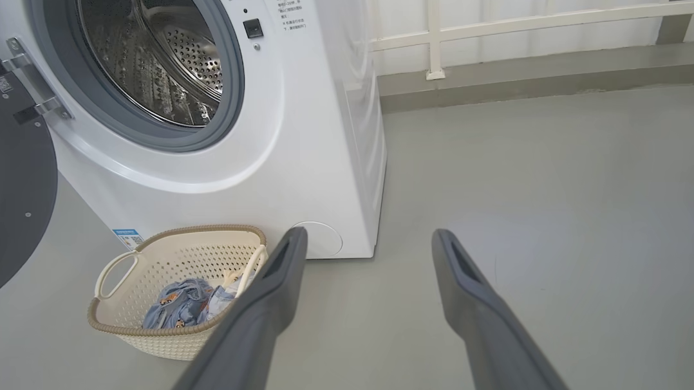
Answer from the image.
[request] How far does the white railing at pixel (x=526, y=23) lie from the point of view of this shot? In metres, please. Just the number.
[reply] 0.98
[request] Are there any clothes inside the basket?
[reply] Yes, there are some clothes in the basket.
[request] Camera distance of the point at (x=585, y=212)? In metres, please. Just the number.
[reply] 0.62
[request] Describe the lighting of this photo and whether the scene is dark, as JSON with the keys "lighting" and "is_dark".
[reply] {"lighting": "bright and even", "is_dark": false}
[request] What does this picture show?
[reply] A two-fingered gripper is held over a grey floor, near a white front-loading washing machine with its door open and a cream basket holding a few clothes.
